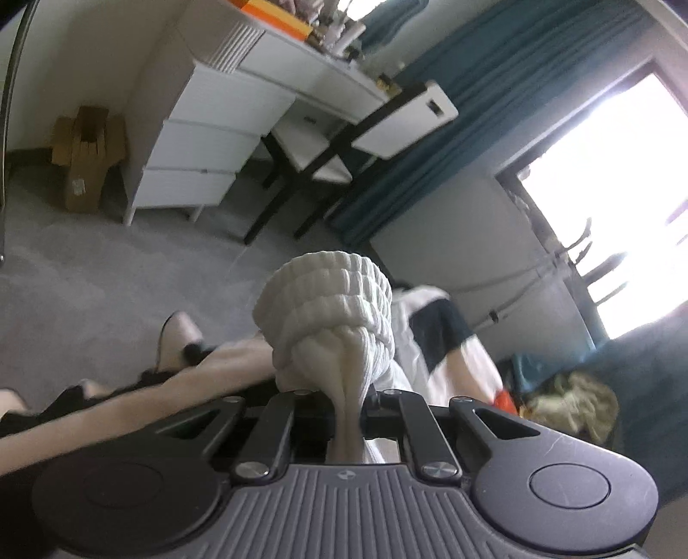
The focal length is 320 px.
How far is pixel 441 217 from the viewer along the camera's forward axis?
1602 mm

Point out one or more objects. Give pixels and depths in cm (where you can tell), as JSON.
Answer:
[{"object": "grey carpet", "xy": [108, 275], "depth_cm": 79.3}, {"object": "white garment", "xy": [331, 318]}]

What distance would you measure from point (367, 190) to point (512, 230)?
78.6 cm

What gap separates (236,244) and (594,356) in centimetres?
172.3

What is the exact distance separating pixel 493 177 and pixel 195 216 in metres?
1.40

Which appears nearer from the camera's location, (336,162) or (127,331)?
(127,331)

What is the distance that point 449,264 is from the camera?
5.296ft

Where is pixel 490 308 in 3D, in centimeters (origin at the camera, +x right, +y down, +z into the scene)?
(73.2, 4.6, 152.4)

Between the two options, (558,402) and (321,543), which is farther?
(558,402)

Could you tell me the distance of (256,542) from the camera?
0.130ft

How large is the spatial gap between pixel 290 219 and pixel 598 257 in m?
1.67

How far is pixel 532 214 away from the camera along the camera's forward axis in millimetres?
1404

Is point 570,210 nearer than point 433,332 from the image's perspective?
No

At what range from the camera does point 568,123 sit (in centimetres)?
119.3

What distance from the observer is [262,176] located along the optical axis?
1607 mm

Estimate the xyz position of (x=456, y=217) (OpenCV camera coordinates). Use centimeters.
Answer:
(56.4, -42.6, 156.3)

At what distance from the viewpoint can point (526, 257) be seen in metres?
1.41

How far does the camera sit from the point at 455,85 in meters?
1.32
